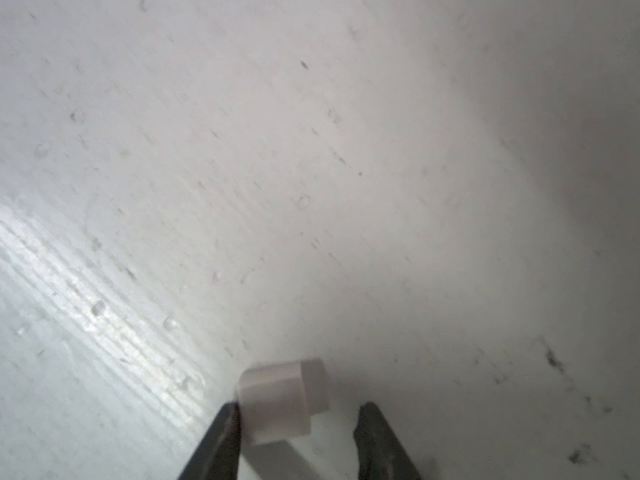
Looking through the camera, the white cap located at (x=279, y=403) is about 91 millimeters away.
In terms of distance to the camera, between point (x=515, y=436) and point (x=6, y=101) the larger belongs to point (x=515, y=436).
Straight-line distance, point (x=515, y=436) to the white cap located at (x=279, y=403): 69 millimeters.
Point (x=268, y=255) is at a depth of 91 millimeters.
Along the camera's viewing axis, point (x=322, y=285) is 93 millimeters out.
The segment joining point (x=234, y=349) and point (x=280, y=350) has a length of 13 millimeters.
The camera sees point (x=527, y=395) at a depth of 101 millimeters.
